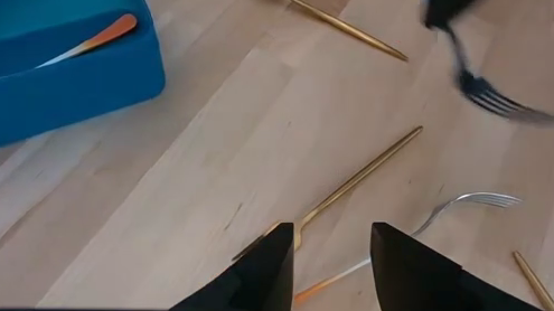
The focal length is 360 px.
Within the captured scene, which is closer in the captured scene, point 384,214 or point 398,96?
point 384,214

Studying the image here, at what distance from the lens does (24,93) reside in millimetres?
253

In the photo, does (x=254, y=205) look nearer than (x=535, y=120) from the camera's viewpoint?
Yes

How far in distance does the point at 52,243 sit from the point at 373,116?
0.255 metres

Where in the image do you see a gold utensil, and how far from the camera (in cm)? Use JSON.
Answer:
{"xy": [356, 181], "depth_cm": 27.2}

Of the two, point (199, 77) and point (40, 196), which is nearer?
point (40, 196)

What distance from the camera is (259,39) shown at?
1.103 feet

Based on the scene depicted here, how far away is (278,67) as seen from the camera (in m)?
0.322

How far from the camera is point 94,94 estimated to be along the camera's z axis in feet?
0.907

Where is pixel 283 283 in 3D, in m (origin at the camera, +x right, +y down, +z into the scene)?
(0.002, 0.028, 0.079)

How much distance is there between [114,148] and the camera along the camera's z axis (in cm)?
28.4

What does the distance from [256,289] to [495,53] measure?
0.363 meters

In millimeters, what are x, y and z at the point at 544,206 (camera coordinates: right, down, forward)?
(208, 39, 266)

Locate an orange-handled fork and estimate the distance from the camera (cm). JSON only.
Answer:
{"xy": [429, 220], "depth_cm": 25.9}

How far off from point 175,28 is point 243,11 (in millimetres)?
65

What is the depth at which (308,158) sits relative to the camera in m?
0.282

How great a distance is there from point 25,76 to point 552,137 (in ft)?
1.313

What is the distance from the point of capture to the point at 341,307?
0.763 ft

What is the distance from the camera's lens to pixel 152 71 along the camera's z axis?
0.921 ft
